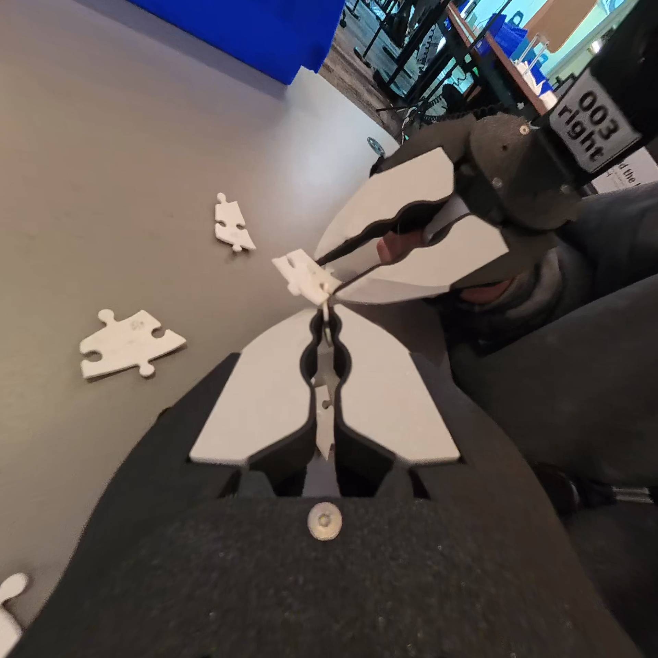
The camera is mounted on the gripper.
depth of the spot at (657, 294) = 19.9 centimeters
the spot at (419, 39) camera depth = 277.7 centimeters
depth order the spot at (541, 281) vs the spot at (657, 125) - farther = the spot at (541, 281)
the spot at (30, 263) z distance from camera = 11.9 centimeters
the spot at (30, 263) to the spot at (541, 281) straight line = 33.2 centimeters
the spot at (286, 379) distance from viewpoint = 8.4 centimeters
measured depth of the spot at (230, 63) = 26.9 centimeters
